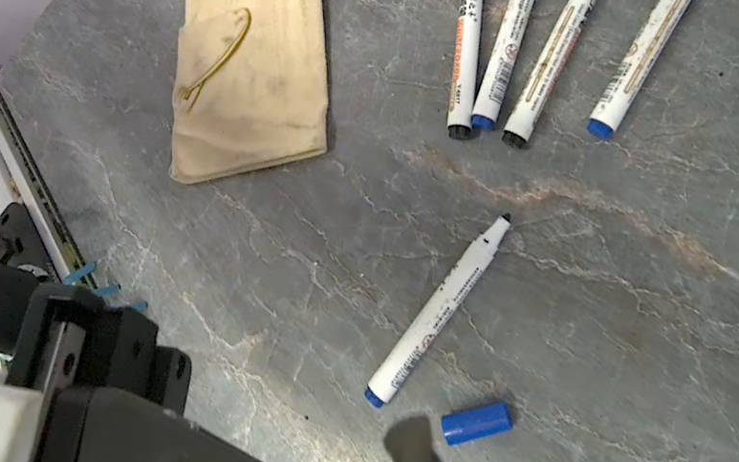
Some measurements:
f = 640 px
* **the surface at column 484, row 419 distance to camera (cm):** 35.3
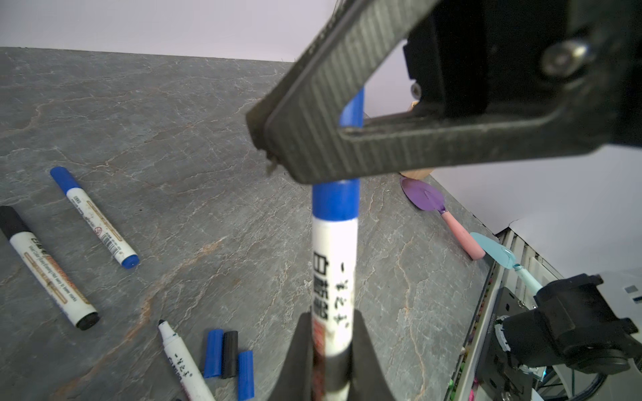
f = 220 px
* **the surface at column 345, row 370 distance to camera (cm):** 6.7
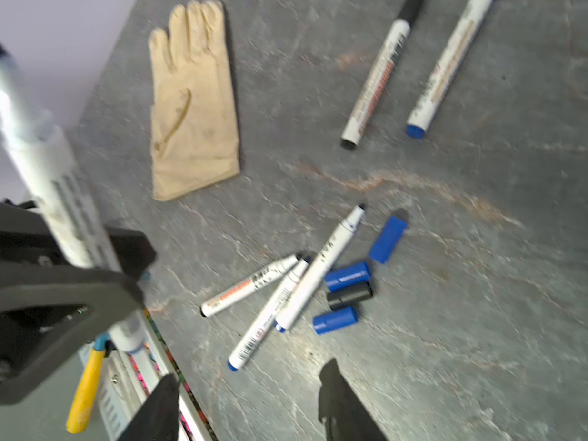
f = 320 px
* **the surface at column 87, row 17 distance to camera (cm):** 48.1
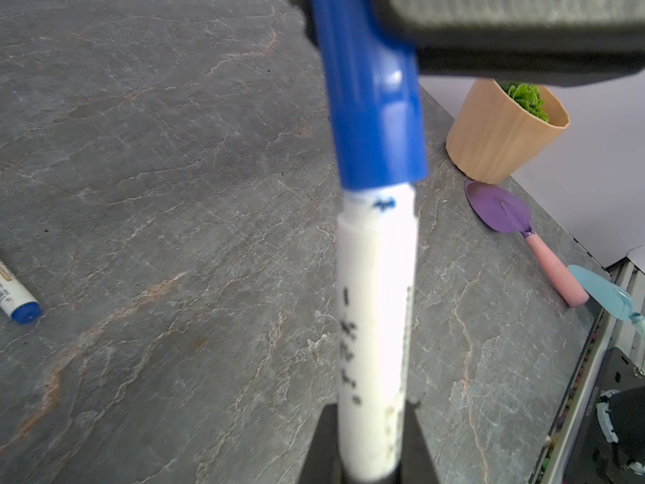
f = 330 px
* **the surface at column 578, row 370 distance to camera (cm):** 33.9
